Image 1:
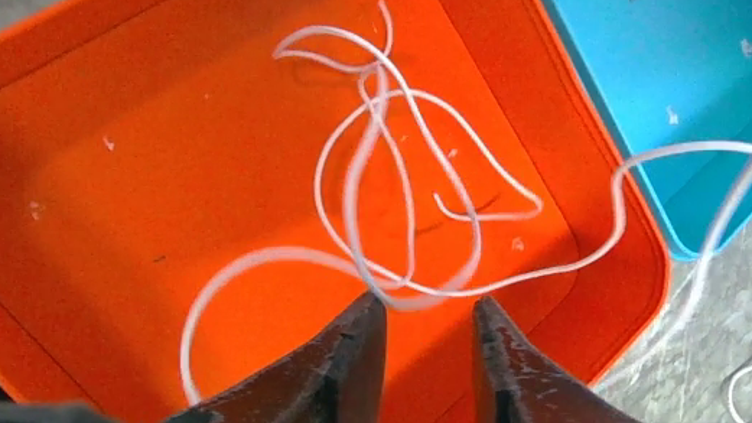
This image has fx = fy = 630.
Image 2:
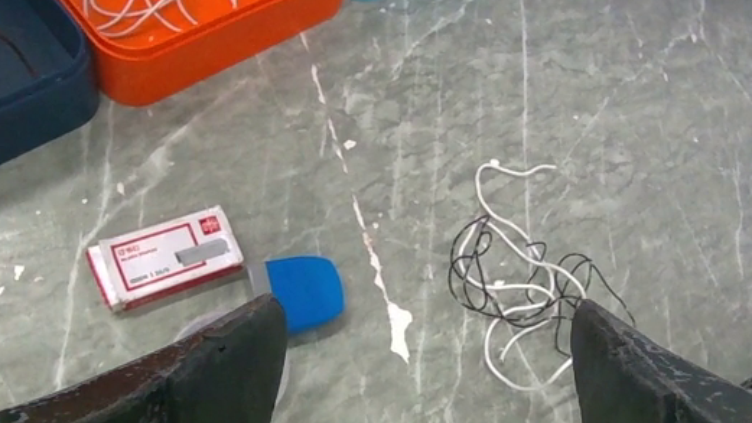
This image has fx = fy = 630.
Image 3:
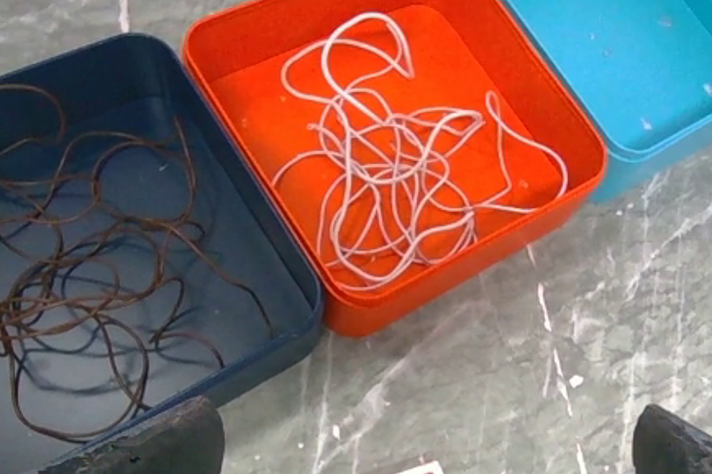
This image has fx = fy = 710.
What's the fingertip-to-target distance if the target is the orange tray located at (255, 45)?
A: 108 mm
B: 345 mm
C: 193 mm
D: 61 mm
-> B
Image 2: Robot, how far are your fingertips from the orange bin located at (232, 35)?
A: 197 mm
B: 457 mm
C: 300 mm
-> C
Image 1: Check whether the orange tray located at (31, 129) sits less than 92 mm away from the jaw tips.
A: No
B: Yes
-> A
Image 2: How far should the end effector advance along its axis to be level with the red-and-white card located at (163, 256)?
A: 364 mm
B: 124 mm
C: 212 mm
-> B
